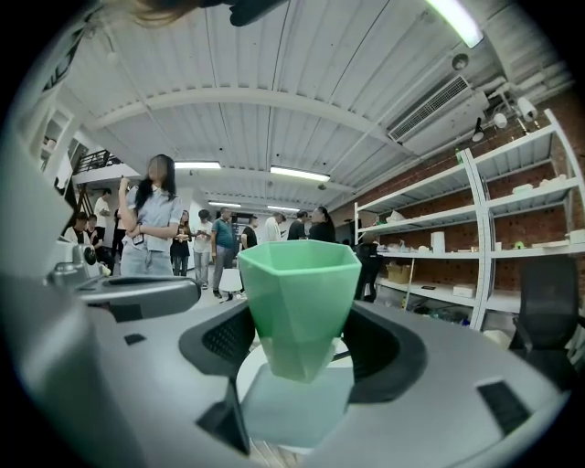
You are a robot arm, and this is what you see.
1. Could you check if pixel <391, 185> is closer to the camera than 1 meter? True or false?
false
2. Could you check if pixel <234, 150> is closer to the camera than 2 meters? True or false?
false
3. Could you check if pixel <378, 147> is closer to the camera than 5.1 meters? True or false?
true
4. Could you check if pixel <370, 117> is closer to the camera than 1 meter? True or false?
false
5. Could you check if pixel <327, 121> is closer to the camera than 4 meters? True or false?
true
6. Could you check if pixel <211, 194> is closer to the camera than 10 meters? True or false?
true
